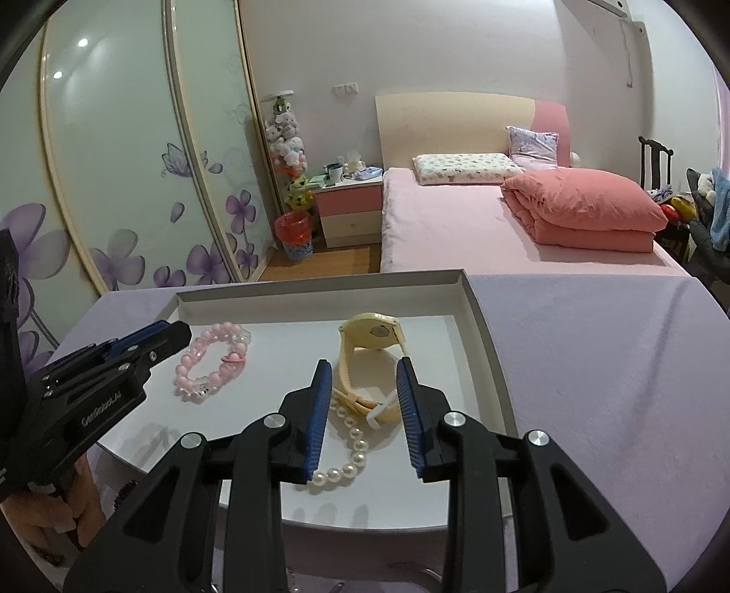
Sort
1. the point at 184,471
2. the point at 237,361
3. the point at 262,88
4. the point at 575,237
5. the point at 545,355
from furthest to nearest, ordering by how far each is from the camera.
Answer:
1. the point at 262,88
2. the point at 575,237
3. the point at 237,361
4. the point at 545,355
5. the point at 184,471

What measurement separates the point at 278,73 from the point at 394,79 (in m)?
0.85

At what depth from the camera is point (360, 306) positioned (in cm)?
26.6

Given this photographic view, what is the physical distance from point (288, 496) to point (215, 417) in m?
0.09

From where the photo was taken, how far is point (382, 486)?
138mm

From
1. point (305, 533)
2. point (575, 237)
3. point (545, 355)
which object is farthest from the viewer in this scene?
point (575, 237)

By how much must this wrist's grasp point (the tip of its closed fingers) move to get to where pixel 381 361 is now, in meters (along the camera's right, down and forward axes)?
(0.012, 0.015, 0.089)

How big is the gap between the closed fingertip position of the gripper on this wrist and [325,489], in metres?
0.08

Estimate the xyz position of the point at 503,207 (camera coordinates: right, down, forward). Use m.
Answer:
(0.663, -0.420, 1.176)

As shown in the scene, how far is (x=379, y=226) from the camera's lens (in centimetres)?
186.2

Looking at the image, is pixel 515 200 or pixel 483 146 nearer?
pixel 515 200

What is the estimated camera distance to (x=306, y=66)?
1.49 metres

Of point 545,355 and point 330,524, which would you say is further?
point 545,355

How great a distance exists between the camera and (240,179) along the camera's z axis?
1.59 meters

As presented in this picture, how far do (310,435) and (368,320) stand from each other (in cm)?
12.9

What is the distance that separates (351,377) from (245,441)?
0.15 meters

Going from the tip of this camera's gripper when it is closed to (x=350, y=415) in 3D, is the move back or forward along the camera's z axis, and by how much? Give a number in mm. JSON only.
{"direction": "forward", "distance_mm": 44}

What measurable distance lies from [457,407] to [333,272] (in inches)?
63.20

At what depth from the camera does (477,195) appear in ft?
4.33

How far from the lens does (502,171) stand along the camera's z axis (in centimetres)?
138.5

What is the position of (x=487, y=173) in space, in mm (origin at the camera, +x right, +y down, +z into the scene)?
(713, -708, 1406)

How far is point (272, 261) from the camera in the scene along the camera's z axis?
199.5 centimetres

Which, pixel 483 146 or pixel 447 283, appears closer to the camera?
pixel 447 283

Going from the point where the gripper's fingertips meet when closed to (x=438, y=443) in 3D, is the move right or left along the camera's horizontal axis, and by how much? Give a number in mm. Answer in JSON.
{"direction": "right", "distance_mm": 20}

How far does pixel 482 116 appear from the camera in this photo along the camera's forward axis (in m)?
1.54

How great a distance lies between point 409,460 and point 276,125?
2.03 m

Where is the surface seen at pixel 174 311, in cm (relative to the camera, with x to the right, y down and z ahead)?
(-22.8, 1.9, 28.2)
